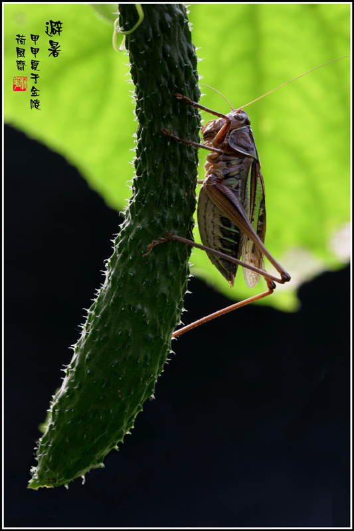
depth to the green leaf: 14.4cm.
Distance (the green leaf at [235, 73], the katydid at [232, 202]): 3.2cm.
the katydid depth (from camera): 13.8cm.
